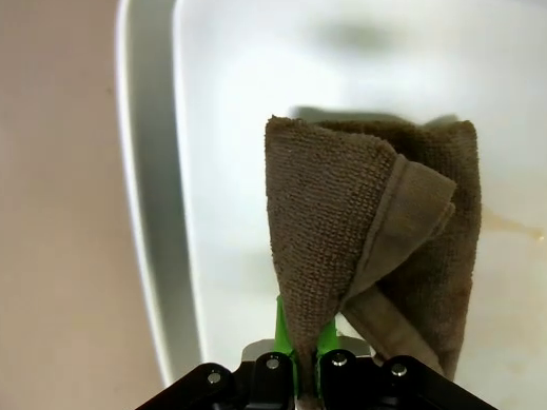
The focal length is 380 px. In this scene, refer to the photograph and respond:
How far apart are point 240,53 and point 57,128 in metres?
0.117

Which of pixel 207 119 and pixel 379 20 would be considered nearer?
pixel 379 20

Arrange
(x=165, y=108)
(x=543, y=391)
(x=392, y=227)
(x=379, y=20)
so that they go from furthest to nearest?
(x=543, y=391)
(x=165, y=108)
(x=379, y=20)
(x=392, y=227)

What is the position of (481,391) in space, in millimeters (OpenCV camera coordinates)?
(130, 119, 198)

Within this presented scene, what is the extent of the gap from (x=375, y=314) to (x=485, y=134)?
0.318 ft

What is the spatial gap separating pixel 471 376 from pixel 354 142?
178mm

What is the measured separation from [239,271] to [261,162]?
0.059 metres

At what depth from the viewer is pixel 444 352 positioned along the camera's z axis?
14.4cm

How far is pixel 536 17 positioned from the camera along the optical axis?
13.0cm

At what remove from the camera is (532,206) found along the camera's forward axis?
15.9cm

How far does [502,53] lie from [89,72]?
20.4cm

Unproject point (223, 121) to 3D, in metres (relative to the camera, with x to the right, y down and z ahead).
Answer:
(-0.023, -0.038, 0.174)

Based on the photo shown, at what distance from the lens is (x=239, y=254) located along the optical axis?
7.66 inches

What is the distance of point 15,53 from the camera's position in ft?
0.608

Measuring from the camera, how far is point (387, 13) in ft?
0.478

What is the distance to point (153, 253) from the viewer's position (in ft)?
0.585

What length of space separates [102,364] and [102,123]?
0.177 meters

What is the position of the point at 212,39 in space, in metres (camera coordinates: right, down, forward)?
(-0.028, -0.075, 0.162)

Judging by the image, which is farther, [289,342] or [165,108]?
[165,108]

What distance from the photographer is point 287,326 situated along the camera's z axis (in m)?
0.112

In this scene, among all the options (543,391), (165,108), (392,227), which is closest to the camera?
(392,227)

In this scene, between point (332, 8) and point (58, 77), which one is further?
point (58, 77)

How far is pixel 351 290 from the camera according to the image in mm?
108
